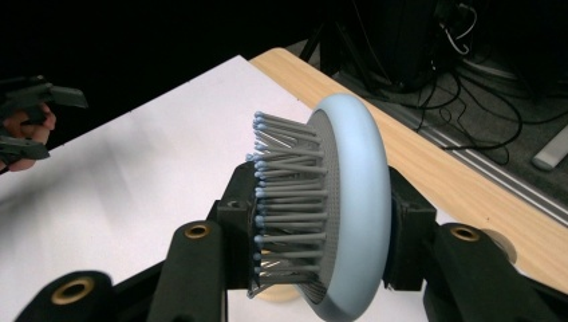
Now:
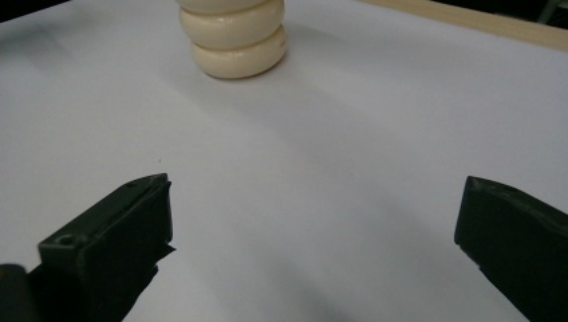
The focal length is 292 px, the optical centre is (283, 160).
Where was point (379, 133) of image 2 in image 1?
out of view
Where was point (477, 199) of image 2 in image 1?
on the gripper
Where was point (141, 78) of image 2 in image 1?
hidden
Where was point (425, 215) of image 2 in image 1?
out of view
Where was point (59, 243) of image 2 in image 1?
on the gripper
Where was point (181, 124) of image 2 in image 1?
out of view
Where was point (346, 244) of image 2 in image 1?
out of view
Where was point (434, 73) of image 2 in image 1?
out of view
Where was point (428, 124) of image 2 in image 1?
out of view
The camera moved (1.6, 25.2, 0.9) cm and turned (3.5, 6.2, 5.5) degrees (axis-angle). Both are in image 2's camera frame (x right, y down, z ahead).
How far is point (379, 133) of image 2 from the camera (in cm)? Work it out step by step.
Match in image 1: out of view, so can't triangulate
Estimated depth: about 22.7 cm
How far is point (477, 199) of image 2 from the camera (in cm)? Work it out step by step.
Match in image 1: it moves with the camera, so can't triangulate
Estimated depth: about 7.6 cm
